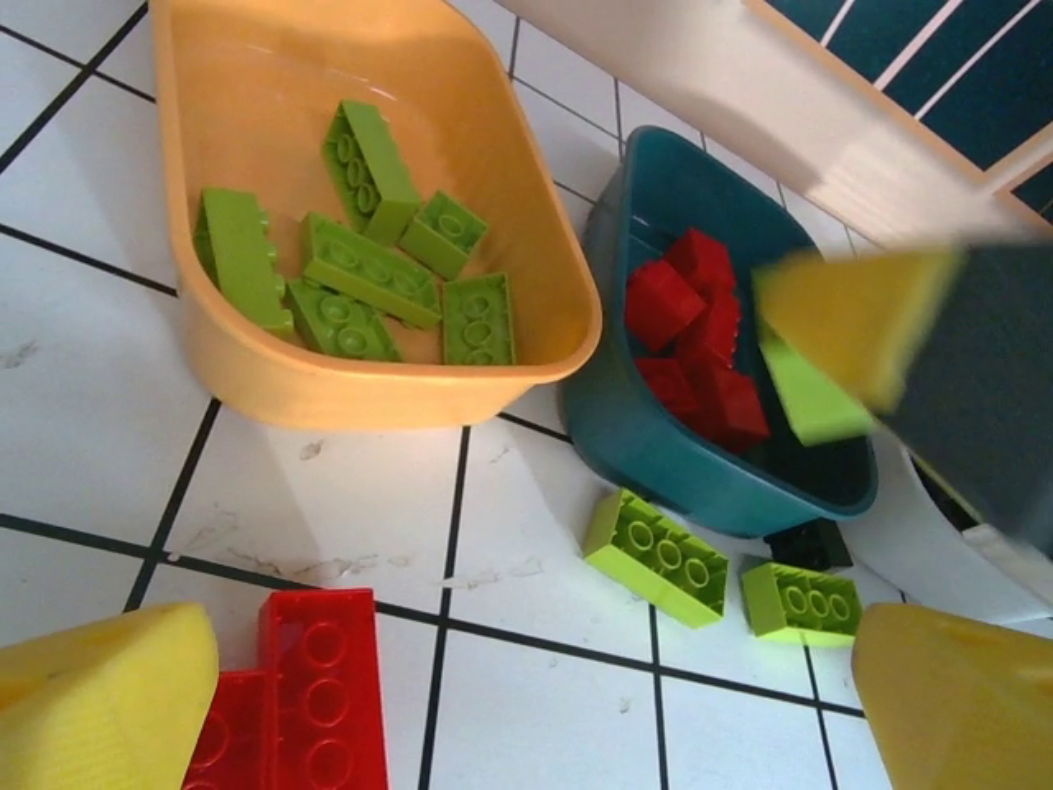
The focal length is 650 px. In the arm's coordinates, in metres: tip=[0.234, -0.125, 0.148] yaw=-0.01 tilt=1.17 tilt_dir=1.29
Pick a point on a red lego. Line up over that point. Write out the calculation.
Red lego: pixel (321, 683)
Spot straight below the gripper: (300, 745)
Error right in the picture ≈ 0.003 m
Error up in the picture ≈ 0.017 m
Picture right, in the arm's axes = (cos(yaw), sin(yaw)) = (cos(-0.01), sin(-0.01)) = (1.000, -0.010)
Picture up, in the arm's axes = (-sin(yaw), cos(yaw)) = (0.010, 1.000)
Move = error right × picture right + error up × picture up = 0.003 × (1.000, -0.010) + 0.017 × (0.010, 1.000) = (0.003, 0.017) m
Goal = tip + move = (0.234, -0.125) + (0.003, 0.017) = (0.237, -0.108) m
Distance to move = √(0.003² + 0.017²) = 0.017 m
Lined up before the move (within 0.02 m)? 0.017 < 0.02, so yes
